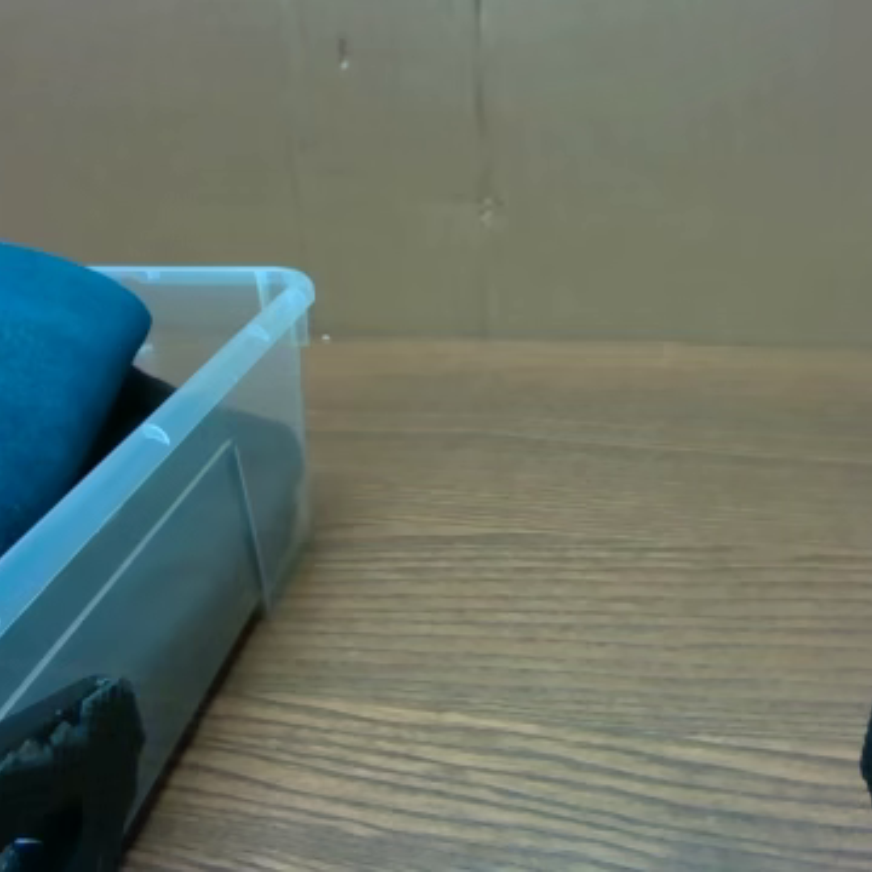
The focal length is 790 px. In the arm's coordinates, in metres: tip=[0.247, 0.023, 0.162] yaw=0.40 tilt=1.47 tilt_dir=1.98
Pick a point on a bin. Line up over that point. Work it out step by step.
Bin: at (194, 507)
Spot straight below the gripper: below the picture
Error right in the picture ≈ -0.113 m
Error up in the picture ≈ 0.160 m
Picture right, in the arm's axes = (cos(yaw), sin(yaw)) = (cos(0.40), sin(0.40)) = (0.921, 0.389)
Picture up, in the arm's axes = (-sin(yaw), cos(yaw)) = (-0.389, 0.921)
Move = error right · picture right + error up · picture up = -0.113 · (0.921, 0.389) + 0.160 · (-0.389, 0.921) = (-0.166, 0.103) m
Goal = tip + move = (0.247, 0.023) + (-0.166, 0.103) = (0.081, 0.126) m
Length of the move = √((-0.166)² + 0.103²) = 0.195 m
Already lined up (within 0.02 m)? 0.195 ≥ 0.02, so no
